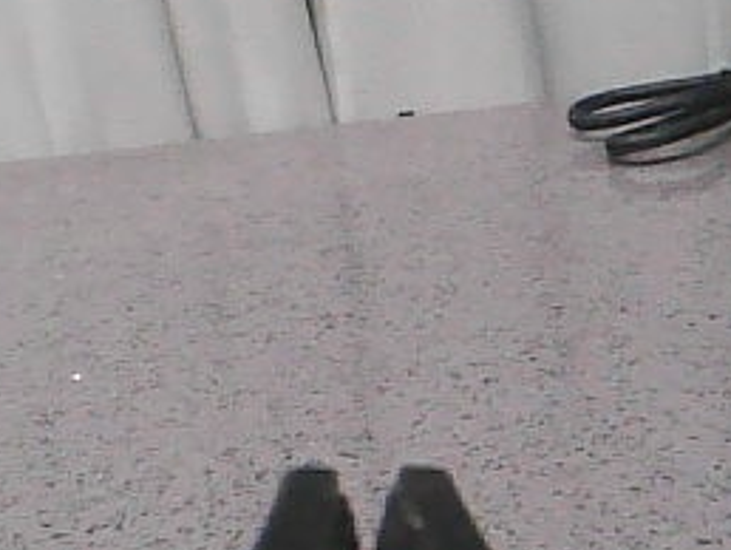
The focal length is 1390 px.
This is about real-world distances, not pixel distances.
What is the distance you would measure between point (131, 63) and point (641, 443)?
41.4cm

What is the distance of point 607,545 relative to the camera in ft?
1.047

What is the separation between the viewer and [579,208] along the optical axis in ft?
1.711

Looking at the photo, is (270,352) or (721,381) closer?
(721,381)

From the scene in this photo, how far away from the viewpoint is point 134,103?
2.306 ft

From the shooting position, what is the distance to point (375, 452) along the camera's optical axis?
1.227 ft

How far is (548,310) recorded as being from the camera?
442mm

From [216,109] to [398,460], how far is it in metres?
0.367

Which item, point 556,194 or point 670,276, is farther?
point 556,194

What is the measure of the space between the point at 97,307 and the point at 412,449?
176 mm

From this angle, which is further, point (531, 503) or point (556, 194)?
point (556, 194)

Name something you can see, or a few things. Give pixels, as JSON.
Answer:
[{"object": "black power cord", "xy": [675, 111]}]

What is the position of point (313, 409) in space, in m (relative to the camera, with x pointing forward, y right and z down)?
(0.404, -0.015, 0.038)

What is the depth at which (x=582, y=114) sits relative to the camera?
1.987ft

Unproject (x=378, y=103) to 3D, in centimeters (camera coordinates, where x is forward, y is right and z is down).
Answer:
(68.3, 0.6, -8.4)

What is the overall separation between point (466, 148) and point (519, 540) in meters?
0.312

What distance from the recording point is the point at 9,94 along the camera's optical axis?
2.343ft

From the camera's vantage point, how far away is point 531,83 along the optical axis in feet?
2.225
